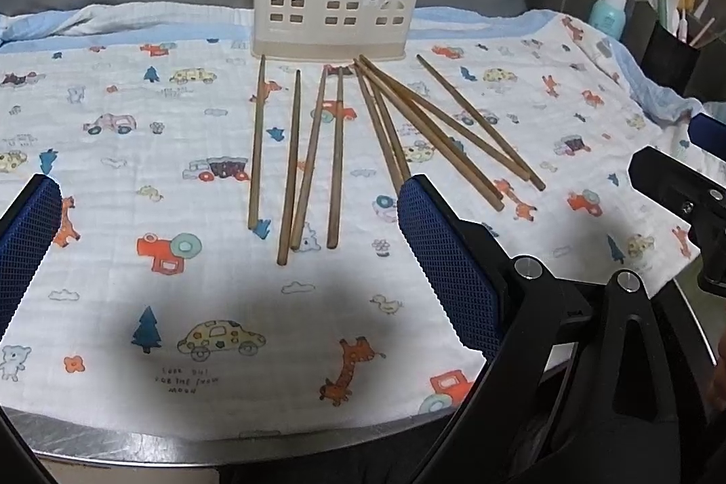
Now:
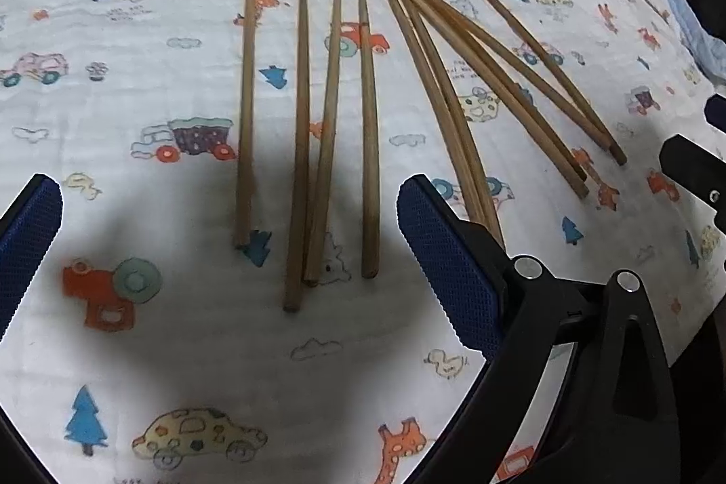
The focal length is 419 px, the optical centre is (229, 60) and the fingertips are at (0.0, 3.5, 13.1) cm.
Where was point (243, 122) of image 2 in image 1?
[254, 160]
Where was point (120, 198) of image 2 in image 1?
[175, 201]
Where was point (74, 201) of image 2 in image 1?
[145, 202]
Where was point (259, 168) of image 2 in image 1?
[264, 186]
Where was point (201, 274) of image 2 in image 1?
[226, 243]
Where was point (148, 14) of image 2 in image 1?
[190, 93]
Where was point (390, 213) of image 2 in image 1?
[349, 213]
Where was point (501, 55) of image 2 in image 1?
[442, 119]
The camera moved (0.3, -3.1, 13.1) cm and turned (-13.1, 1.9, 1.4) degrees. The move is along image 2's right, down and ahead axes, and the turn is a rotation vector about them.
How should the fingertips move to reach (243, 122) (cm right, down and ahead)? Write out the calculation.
Match in image 1: (254, 160)
Lens distortion: small
Without the rotation = (254, 160) rotated by (13.1, -1.9, -1.4) degrees = (241, 62)
Parallax in y = 62 − 122 = -60 px
Pixels from centre = 62 − 60 = 2 px
Depth = (focal length × move down − pixels from centre × move ahead) / parallax = (419 × (-3.1) − 2 × 13.1) / (-60) = (-1298.9 − 26.2) / (-60) = -1325.1 / (-60) = 22.1 cm
Right of the camera = (x − centre x) × depth / focal length = (243 − 229) × 22.1 / 419 = 0.7 cm
Down from the camera = (y − centre y) × depth / focal length = (122 − 60) × 22.1 / 419 = 3.3 cm
From the fingertips = (right, down, depth) − fingertips = (0.7, 3.3, 22.1) − (0.0, 3.5, 13.1) = (0.7, -0.2, 9.0) cm
If I closed now, would that point be between the fingertips? no
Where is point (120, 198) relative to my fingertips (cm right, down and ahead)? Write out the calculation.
Match in image 1: (175, 201)
Lens distortion: small
Without the rotation = (175, 201) rotated by (13.1, -1.9, -1.4) degrees = (166, 102)
Parallax in y = 102 − 198 = -96 px
Pixels from centre = 102 − 60 = 42 px
Depth = (focal length × move down − pixels from centre × move ahead) / parallax = (419 × (-3.1) − 42 × 13.1) / (-96) = (-1298.9 − 550.2) / (-96) = -1849.1 / (-96) = 19.3 cm
Right of the camera ≈ -5.4 cm
Down from the camera ≈ 6.8 cm
From the fingertips = (right, down, depth) − fingertips = (-5.4, 6.8, 19.3) − (0.0, 3.5, 13.1) = (-5.4, 3.3, 6.2) cm
If I closed now, would that point be between the fingertips? no
